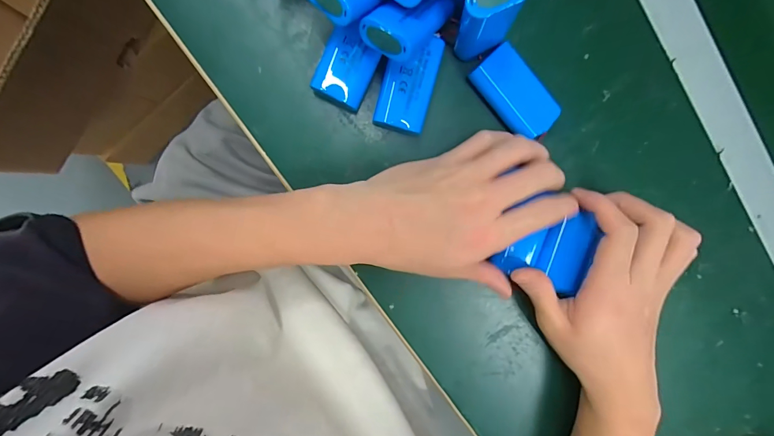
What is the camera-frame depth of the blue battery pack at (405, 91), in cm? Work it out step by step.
Opposite edges: (437, 35), (410, 133)
True size across the line of sight: about 7.5 cm
Size in the image = sqrt((437 - 410)^2 + (133 - 35)^2) = 102 px
Focal length: about 350 px
Depth = focal length * true size / size in the image = 350 * 7.5 / 102 = 25.7 cm
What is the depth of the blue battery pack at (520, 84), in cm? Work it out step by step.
Opposite edges: (485, 58), (546, 132)
True size across the line of sight: about 7.2 cm
Size in the image = sqrt((546 - 485)^2 + (132 - 58)^2) = 96 px
Depth = focal length * true size / size in the image = 350 * 7.2 / 96 = 26.2 cm
